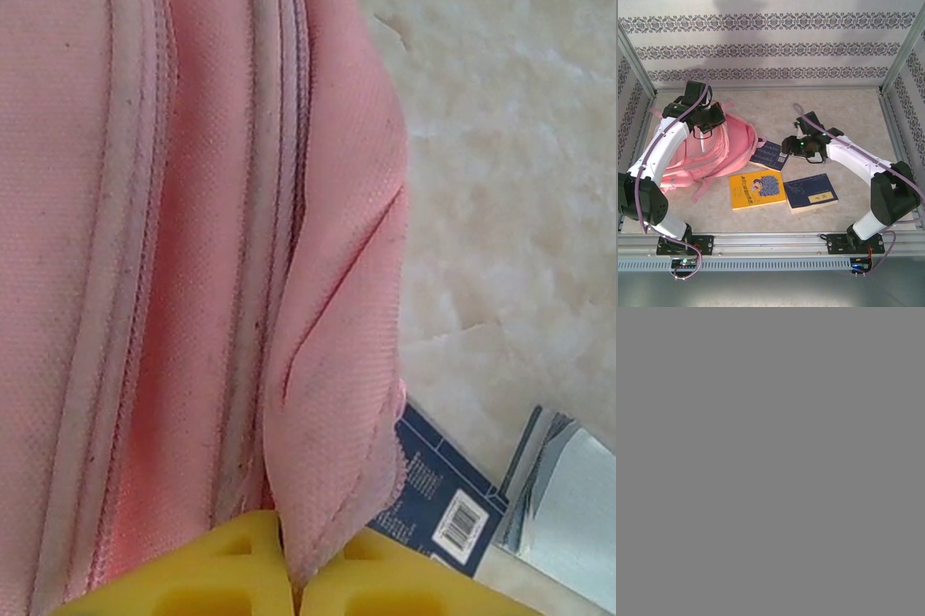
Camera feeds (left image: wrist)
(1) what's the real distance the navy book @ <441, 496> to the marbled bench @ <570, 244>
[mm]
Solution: 191
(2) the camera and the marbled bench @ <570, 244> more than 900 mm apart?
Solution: No.
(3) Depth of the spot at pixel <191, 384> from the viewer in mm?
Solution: 104
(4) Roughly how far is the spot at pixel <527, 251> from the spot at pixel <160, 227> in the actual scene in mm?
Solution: 347
